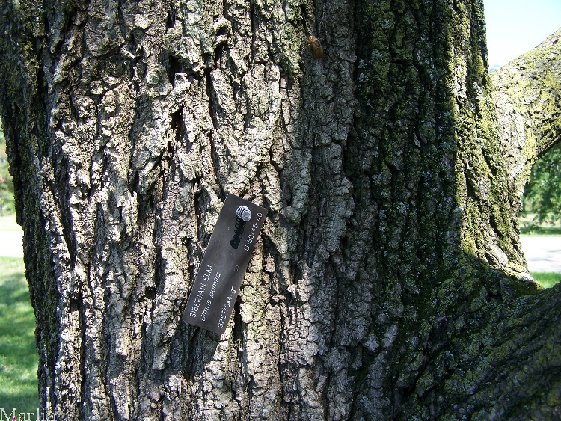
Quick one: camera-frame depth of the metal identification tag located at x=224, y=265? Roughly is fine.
approx. 48 centimetres
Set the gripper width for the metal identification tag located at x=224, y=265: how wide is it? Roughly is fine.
approx. 3 centimetres
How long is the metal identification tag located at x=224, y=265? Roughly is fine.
approx. 10 centimetres
